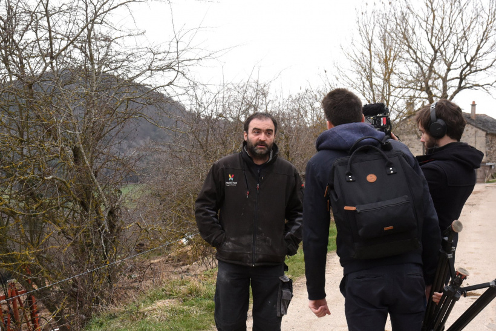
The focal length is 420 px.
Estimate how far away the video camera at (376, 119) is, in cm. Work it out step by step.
Opposite edges: (380, 102), (380, 131)
Physical span ≈ 20.7 cm
Apparent span = 131 − 102 = 29 px
Distance = focal length × physical span ÷ apparent span = 420 × 20.7 ÷ 29 = 299.8 cm
